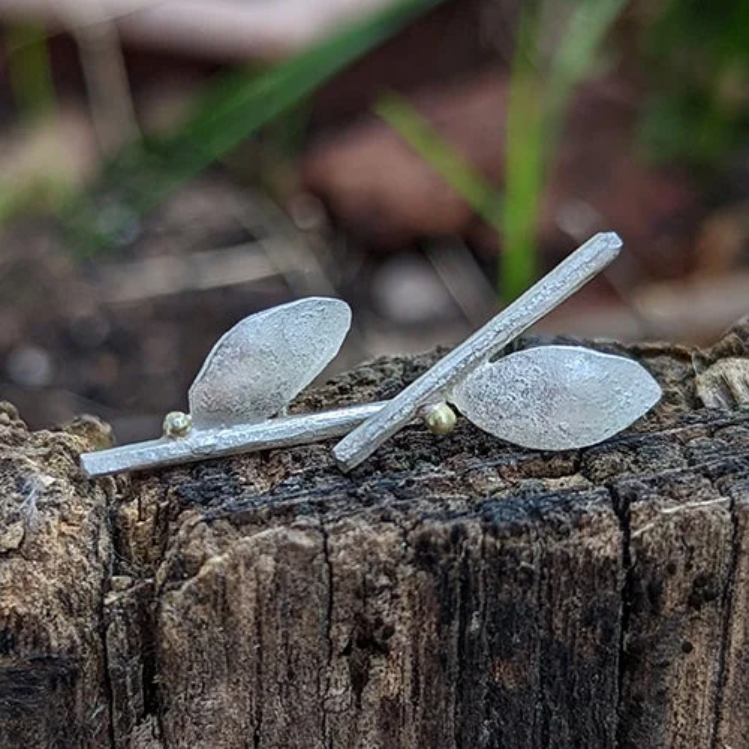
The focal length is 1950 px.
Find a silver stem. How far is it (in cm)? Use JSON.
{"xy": [228, 439], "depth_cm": 12.7}
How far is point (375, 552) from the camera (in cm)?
11.9
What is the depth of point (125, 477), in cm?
12.7
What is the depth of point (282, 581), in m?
0.119
